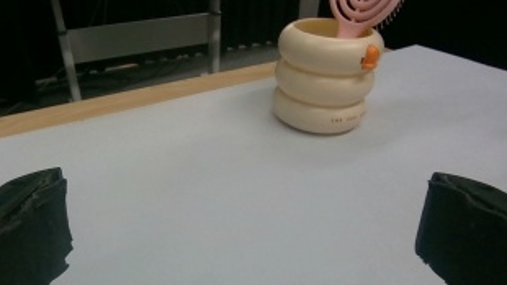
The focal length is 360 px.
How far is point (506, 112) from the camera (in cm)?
42.7
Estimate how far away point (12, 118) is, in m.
0.446
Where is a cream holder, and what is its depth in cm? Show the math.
Pixel: (326, 66)
Edge pixels: (277, 64), (369, 88)
Size in pixels = √((369 - 277)² + (88 - 64)²) = 95 px
Physical size ≈ 9.4 cm
Distance from the camera = focal length · physical size / size in pixels = 360 · 9.4 / 95 = 35.6 cm
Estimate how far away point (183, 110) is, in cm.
42.5
